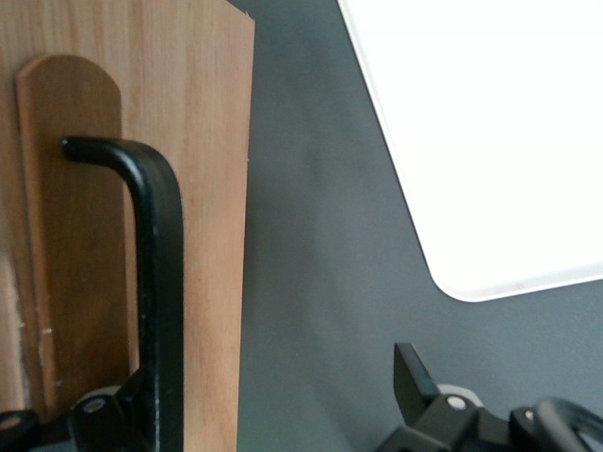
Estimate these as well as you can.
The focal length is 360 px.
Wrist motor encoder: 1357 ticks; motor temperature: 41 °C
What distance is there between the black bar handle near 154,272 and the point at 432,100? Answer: 29.3 centimeters.
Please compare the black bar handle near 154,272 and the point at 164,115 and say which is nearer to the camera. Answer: The black bar handle near 154,272.
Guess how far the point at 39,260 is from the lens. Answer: 10.5 centimeters.
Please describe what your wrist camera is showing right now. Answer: On the left is a light wooden panel with a darker, rounded wooden plate and a black curved bar handle. To the right is a plain grey surface with part of a bright white object with a rounded corner at the upper right. Black gripper parts show along the bottom edge.
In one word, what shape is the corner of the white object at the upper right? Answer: Rounded
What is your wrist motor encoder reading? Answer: 1357 ticks
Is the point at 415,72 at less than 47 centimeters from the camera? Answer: Yes.
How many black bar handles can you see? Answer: There is one black bar handle.
